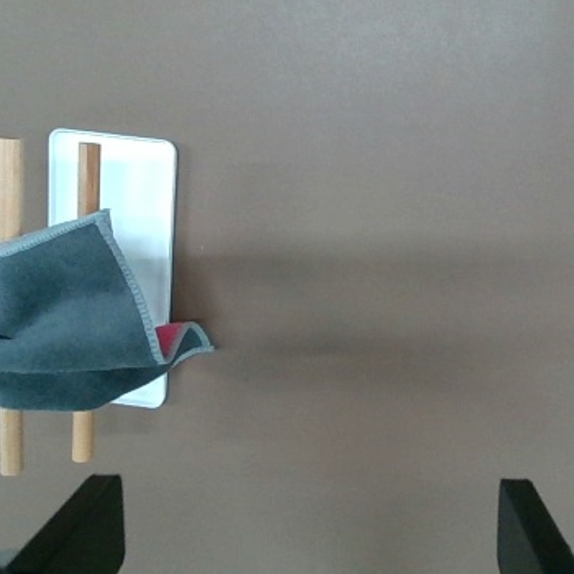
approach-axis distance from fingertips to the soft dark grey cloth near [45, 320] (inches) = 10.3
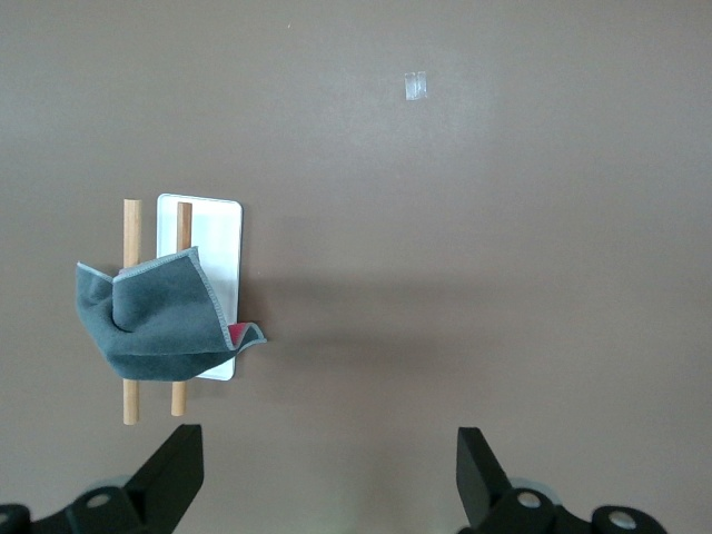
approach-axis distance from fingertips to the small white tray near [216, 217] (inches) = 15.4
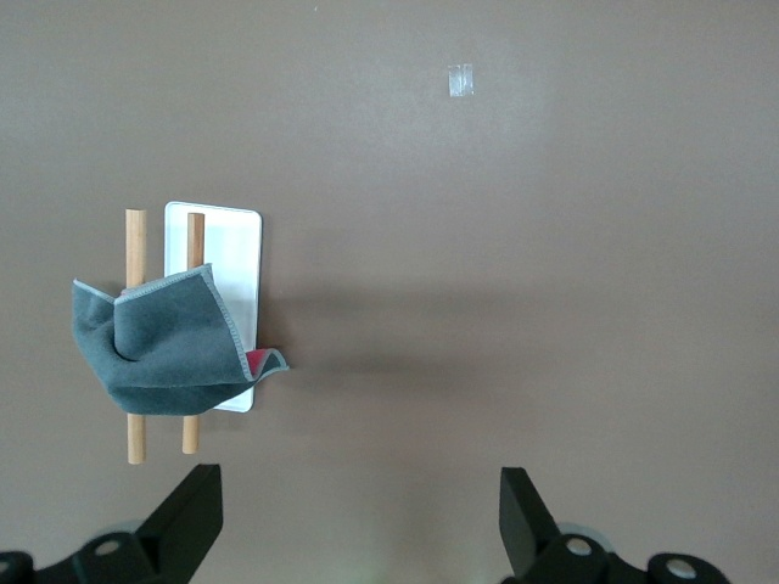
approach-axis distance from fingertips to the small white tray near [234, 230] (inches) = 14.6
